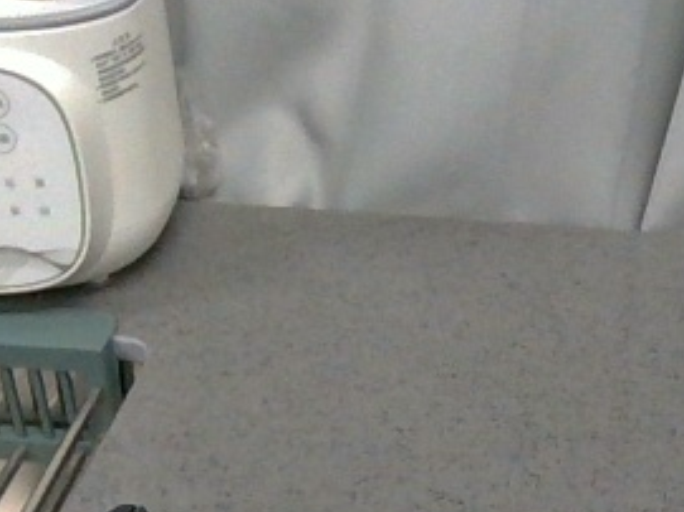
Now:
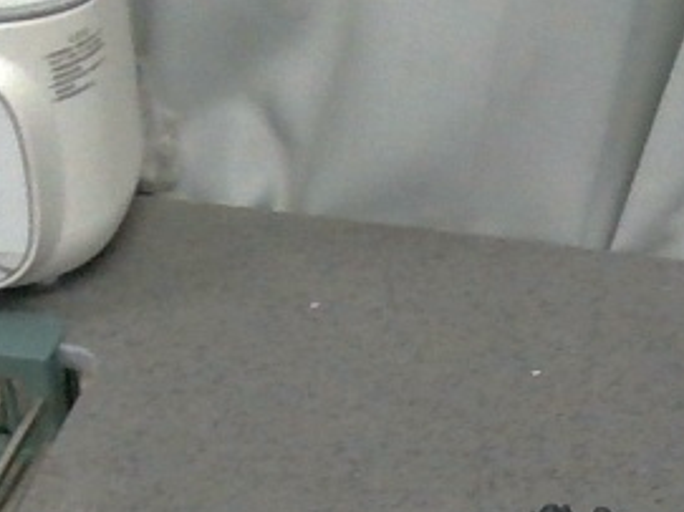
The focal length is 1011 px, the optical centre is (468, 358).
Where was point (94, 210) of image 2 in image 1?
[141, 208]
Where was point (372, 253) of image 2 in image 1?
[408, 243]
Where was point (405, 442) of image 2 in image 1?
[448, 411]
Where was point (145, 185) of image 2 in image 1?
[187, 190]
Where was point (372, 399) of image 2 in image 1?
[415, 374]
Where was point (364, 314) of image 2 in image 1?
[403, 298]
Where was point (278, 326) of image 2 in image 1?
[321, 312]
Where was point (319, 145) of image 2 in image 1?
[352, 142]
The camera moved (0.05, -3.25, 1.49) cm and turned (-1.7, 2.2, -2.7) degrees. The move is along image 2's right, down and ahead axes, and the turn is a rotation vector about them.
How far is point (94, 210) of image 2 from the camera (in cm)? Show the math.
In image 1: (141, 208)
Lens distortion: small
With the camera's turn undone = (141, 208) rotated by (1.7, -2.2, 2.7) degrees = (104, 159)
Parallax in y = 159 - 210 = -51 px
Pixels from centre = 159 - 358 = -199 px
Depth = (focal length * move down - pixels from centre * move ahead) / parallax = (1011 * (-3.25) - (-199) * 1.49) / (-51) = (-3285.75 - (-296.51)) / (-51) = -2989.24 / (-51) = 58.6 cm
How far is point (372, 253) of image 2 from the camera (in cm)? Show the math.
In image 1: (408, 243)
Lens distortion: small
With the camera's turn undone = (408, 243) rotated by (1.7, -2.2, 2.7) degrees = (375, 208)
Parallax in y = 208 - 253 = -45 px
Pixels from centre = 208 - 358 = -150 px
Depth = (focal length * move down - pixels from centre * move ahead) / parallax = (1011 * (-3.25) - (-150) * 1.49) / (-45) = (-3285.75 - (-223.5)) / (-45) = -3062.25 / (-45) = 68.0 cm
